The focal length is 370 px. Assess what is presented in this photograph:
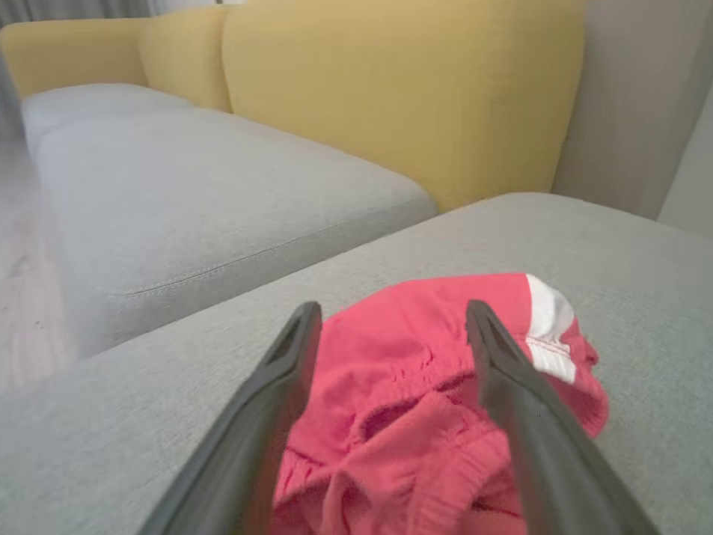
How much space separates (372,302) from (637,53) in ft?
2.621

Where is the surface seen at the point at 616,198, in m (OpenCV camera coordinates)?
(0.556, -0.149, 0.734)

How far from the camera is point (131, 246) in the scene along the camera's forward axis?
1.562ft

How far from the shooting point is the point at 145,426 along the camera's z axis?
0.701ft

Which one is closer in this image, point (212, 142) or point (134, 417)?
point (134, 417)

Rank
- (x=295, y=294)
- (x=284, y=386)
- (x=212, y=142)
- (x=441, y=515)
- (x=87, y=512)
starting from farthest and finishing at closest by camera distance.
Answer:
(x=212, y=142)
(x=295, y=294)
(x=87, y=512)
(x=441, y=515)
(x=284, y=386)

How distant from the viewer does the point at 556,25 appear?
578 millimetres

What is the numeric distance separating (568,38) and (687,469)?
0.699m

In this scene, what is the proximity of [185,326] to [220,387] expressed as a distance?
94mm

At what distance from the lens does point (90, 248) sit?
1.619 ft

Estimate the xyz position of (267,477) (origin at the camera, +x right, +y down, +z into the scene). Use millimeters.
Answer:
(-16, 39, 67)

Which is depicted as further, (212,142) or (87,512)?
(212,142)

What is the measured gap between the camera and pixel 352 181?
642 mm

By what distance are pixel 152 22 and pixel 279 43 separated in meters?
1.478

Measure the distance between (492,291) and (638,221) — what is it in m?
0.410

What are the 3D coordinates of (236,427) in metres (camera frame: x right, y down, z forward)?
(-0.022, 0.029, 0.068)

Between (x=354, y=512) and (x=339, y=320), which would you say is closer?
(x=354, y=512)

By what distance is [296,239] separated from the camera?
1.691 ft

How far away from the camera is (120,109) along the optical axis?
1323mm

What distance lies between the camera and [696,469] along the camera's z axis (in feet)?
0.550

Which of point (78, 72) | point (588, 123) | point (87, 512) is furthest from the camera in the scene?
point (78, 72)

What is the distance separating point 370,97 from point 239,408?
2.690 feet

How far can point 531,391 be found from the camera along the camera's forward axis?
69mm
